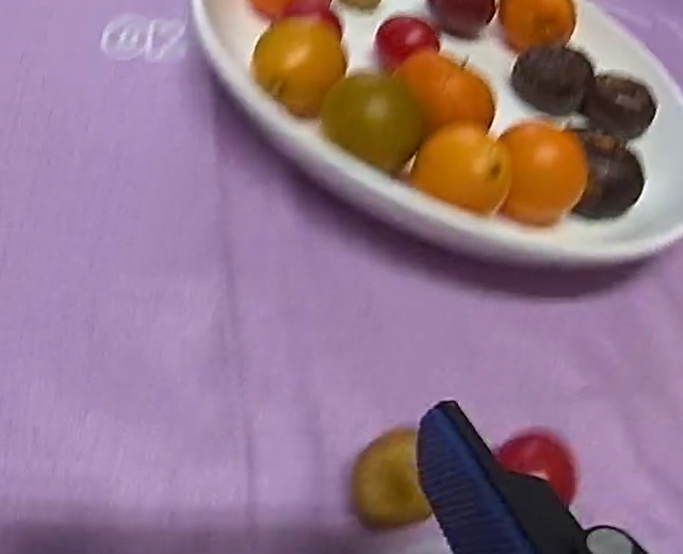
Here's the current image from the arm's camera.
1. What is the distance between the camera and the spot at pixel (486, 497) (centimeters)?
I'd estimate 9.4 cm.
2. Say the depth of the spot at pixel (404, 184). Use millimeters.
I'd estimate 240 mm.
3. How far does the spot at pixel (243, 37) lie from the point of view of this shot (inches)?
11.0 in, roughly.
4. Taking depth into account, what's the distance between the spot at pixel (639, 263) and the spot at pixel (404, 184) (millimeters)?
Estimated: 117 mm.
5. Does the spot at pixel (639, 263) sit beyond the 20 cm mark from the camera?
Yes.
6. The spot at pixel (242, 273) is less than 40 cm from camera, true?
Yes.
